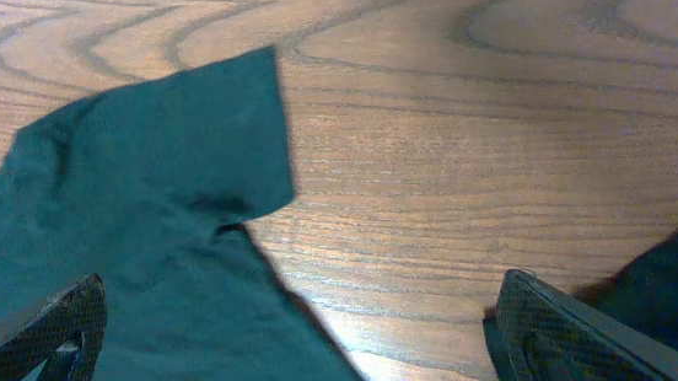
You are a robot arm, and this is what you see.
the dark fabric at (120, 196) sideways correction: 0.154 metres left
